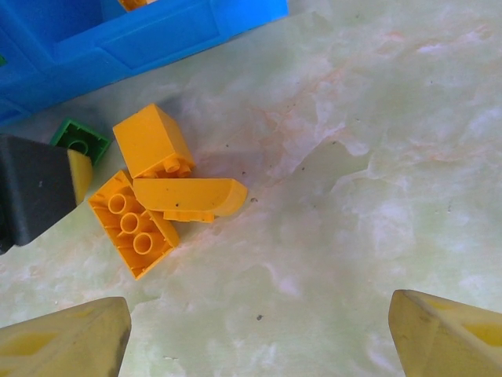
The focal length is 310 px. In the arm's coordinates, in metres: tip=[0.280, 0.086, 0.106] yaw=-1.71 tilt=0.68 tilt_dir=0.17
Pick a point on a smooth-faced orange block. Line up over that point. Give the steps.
Smooth-faced orange block: at (154, 149)
Where the gripper would land: (296, 280)
Error right in the picture ≈ -0.078 m
Error up in the picture ≈ 0.079 m
Picture right, in the arm's axes = (cos(yaw), sin(yaw)) = (cos(-1.71), sin(-1.71)) = (-0.139, -0.990)
Picture up, in the arm's axes = (-sin(yaw), cos(yaw)) = (0.990, -0.139)
Move = error right * picture right + error up * picture up = -0.078 * (-0.139, -0.990) + 0.079 * (0.990, -0.139) = (0.089, 0.066) m
Target = tip + move = (0.280, 0.086) + (0.089, 0.066) = (0.369, 0.152) m
Distance to move = sqrt(0.089^2 + 0.066^2) = 0.111 m
Lined up before the move (within 0.02 m)? 0.111 >= 0.02, so no
